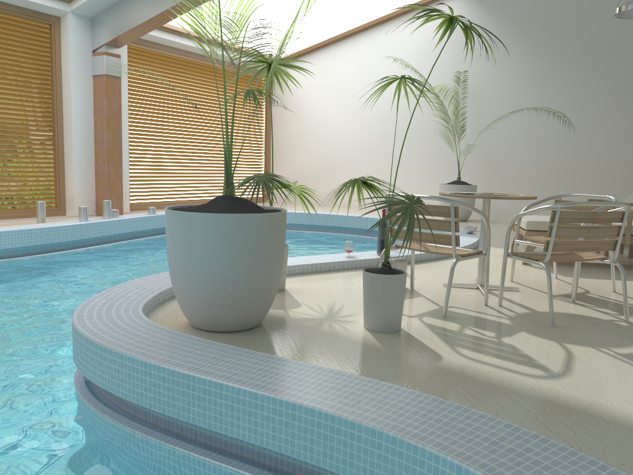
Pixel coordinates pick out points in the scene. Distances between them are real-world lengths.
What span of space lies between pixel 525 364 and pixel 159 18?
7210mm

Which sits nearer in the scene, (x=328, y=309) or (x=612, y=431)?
(x=612, y=431)

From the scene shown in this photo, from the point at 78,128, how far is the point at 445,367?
25.2ft

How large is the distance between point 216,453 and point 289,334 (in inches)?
33.3

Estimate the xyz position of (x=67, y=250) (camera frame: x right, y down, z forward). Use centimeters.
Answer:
(-317, 16, 696)

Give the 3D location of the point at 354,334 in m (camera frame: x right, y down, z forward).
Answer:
(0.20, 0.52, 2.94)

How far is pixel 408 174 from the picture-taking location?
11.2 metres

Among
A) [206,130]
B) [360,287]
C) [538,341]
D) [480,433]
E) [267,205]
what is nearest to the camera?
[480,433]

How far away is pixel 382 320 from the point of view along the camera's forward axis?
2977 mm

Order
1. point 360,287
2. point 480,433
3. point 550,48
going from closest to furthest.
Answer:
point 480,433
point 360,287
point 550,48

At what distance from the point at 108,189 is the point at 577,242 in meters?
7.27

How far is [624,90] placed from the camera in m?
9.08

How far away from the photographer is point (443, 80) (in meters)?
10.7

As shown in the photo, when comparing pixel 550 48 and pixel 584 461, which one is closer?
pixel 584 461

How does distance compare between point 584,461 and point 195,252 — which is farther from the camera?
point 195,252

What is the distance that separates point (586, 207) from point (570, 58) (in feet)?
20.7

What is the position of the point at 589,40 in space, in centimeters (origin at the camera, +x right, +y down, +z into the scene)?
(462, -333, 928)

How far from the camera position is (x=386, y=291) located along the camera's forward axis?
2.95m

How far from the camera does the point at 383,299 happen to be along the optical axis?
296cm

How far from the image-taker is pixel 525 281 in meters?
4.51

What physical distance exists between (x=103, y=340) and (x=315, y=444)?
1165mm

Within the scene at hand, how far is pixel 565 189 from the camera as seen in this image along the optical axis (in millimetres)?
9695

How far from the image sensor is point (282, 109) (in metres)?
12.7
